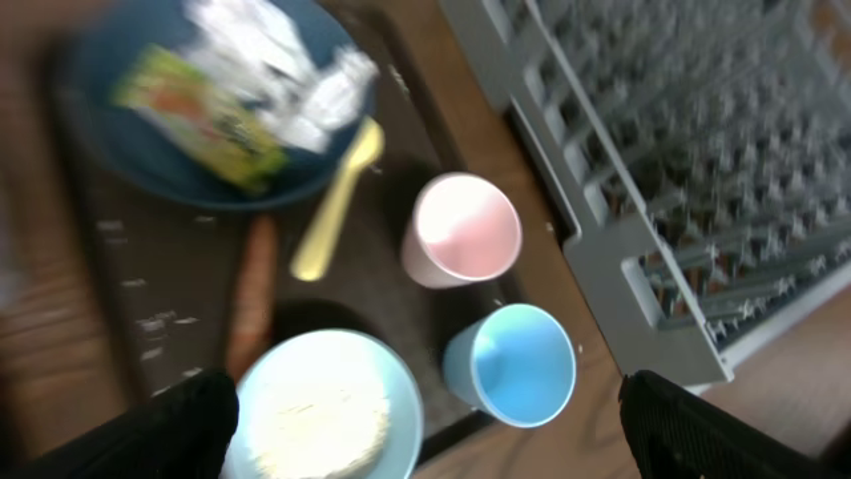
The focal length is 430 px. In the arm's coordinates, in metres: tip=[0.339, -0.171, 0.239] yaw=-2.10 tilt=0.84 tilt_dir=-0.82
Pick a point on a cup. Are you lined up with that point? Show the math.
Cup: pixel (509, 359)
Going straight down, the gripper lands at: (322, 391)
Offset right in the image ≈ 0.144 m
Offset up in the image ≈ 0.026 m
Image right, in the arm's axes = (cos(yaw), sin(yaw)) = (cos(-2.10), sin(-2.10)) = (-0.505, -0.863)
Image up, in the arm's axes = (-sin(yaw), cos(yaw)) = (0.863, -0.505)
Move = offset right × image right + offset up × image up = 0.144 × (-0.505, -0.863) + 0.026 × (0.863, -0.505) = (-0.050, -0.137) m
Target = tip + move = (0.339, -0.171) + (-0.050, -0.137) = (0.289, -0.308) m
Length of the move = √((-0.050)² + (-0.137)²) = 0.146 m
Lined up (within 0.02 m)? 0.146 ≥ 0.02, so no
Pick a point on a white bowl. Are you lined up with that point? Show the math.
White bowl: pixel (326, 350)
Going straight down, the gripper lands at: (322, 391)
Offset right in the image ≈ -0.001 m
Offset up in the image ≈ 0.027 m
Image right, in the arm's axes = (cos(yaw), sin(yaw)) = (cos(-2.10), sin(-2.10)) = (-0.505, -0.863)
Image up, in the arm's axes = (-sin(yaw), cos(yaw)) = (0.863, -0.505)
Move = offset right × image right + offset up × image up = -0.001 × (-0.505, -0.863) + 0.027 × (0.863, -0.505) = (0.024, -0.013) m
Target = tip + move = (0.339, -0.171) + (0.024, -0.013) = (0.363, -0.184) m
Length of the move = √(0.024² + (-0.013)²) = 0.027 m
Lined up (within 0.02 m)? 0.027 ≥ 0.02, so no
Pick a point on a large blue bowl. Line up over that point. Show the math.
Large blue bowl: pixel (142, 21)
Going straight down, the gripper lands at: (322, 391)
Offset right in the image ≈ -0.159 m
Offset up in the image ≈ 0.260 m
Image right, in the arm's axes = (cos(yaw), sin(yaw)) = (cos(-2.10), sin(-2.10)) = (-0.505, -0.863)
Image up, in the arm's axes = (-sin(yaw), cos(yaw)) = (0.863, -0.505)
Move = offset right × image right + offset up × image up = -0.159 × (-0.505, -0.863) + 0.260 × (0.863, -0.505) = (0.305, 0.006) m
Target = tip + move = (0.339, -0.171) + (0.305, 0.006) = (0.644, -0.165) m
Length of the move = √(0.305² + 0.006²) = 0.305 m
Lined up before the move (within 0.02 m)? 0.305 ≥ 0.02, so no
